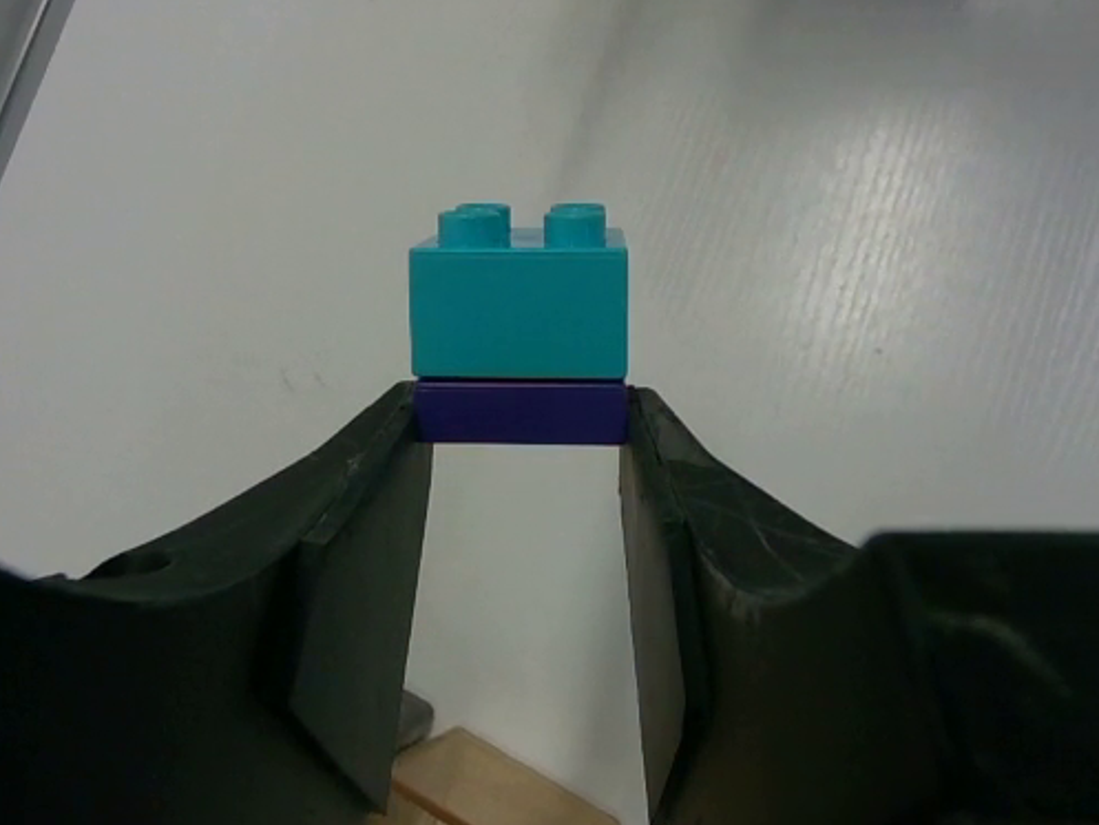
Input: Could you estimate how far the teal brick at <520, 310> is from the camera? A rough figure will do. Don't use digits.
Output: twelve centimetres
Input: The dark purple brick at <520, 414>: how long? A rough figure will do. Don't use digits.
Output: three centimetres
